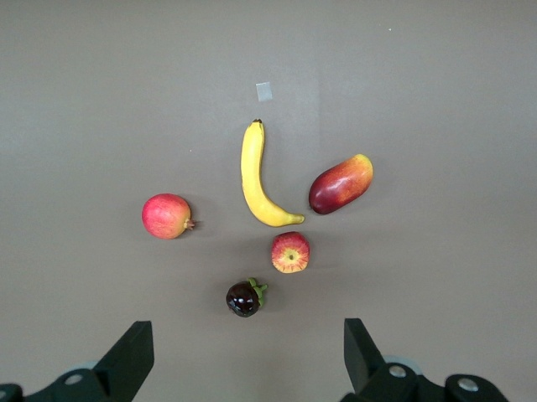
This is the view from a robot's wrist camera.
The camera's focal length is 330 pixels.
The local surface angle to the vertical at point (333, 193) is 83 degrees.
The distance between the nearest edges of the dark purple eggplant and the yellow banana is 10 cm.
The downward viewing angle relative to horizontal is 82 degrees.
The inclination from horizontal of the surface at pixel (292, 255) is 8 degrees.
